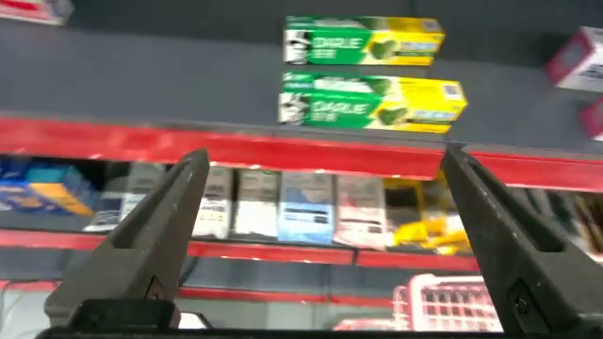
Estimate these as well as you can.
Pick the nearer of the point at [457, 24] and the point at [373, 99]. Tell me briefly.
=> Closer: the point at [373, 99]
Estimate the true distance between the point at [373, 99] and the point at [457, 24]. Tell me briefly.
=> I get 26.9 cm.
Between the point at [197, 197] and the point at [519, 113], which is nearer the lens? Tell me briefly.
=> The point at [197, 197] is in front.
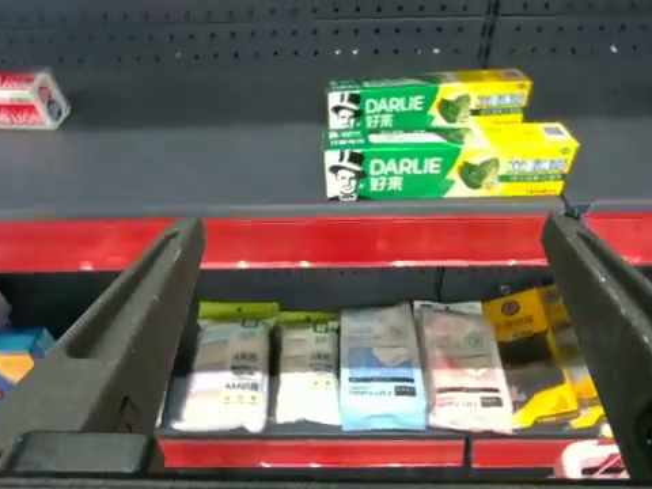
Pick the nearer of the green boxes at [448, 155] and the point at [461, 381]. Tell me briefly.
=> Closer: the green boxes at [448, 155]
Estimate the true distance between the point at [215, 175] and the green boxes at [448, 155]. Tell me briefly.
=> I get 19.1 cm.
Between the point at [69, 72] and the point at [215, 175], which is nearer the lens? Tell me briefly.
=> The point at [215, 175] is in front.
